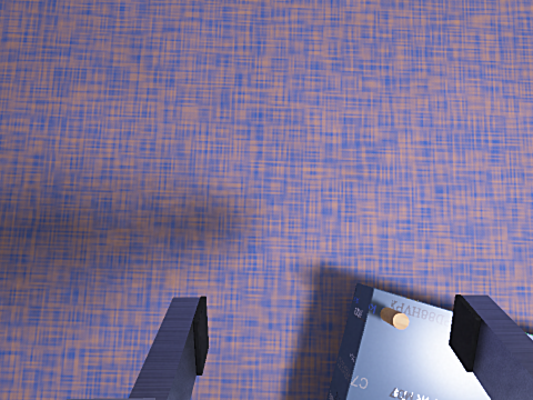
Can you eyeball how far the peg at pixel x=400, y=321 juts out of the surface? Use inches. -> 1
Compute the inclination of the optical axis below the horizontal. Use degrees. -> 82
